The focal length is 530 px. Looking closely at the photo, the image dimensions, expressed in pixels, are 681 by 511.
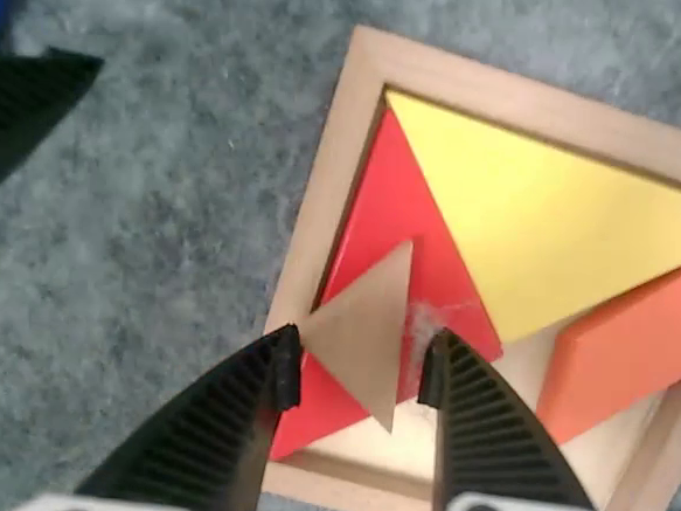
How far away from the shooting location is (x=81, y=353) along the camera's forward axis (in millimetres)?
149

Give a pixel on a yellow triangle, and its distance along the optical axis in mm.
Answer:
[541, 213], 132 mm

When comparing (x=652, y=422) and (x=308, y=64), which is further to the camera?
(x=652, y=422)

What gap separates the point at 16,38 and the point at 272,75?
2.51 inches

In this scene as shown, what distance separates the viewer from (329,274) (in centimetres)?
14.0

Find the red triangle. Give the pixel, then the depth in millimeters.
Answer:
(360, 242), 135 millimeters

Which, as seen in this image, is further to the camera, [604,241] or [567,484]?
[604,241]

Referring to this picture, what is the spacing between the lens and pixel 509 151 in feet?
0.420

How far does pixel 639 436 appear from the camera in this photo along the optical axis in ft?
0.515

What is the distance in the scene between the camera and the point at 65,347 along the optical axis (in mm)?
148

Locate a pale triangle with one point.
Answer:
(366, 331)

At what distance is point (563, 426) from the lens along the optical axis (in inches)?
5.83

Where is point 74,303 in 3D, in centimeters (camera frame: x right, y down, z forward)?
(-7.3, 1.3, 14.5)

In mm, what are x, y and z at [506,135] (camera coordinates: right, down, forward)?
(39, -28, 127)

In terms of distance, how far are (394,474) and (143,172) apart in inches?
4.43

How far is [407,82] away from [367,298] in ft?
0.170

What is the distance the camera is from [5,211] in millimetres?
139

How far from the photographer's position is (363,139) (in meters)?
0.129

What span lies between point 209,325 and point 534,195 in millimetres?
92
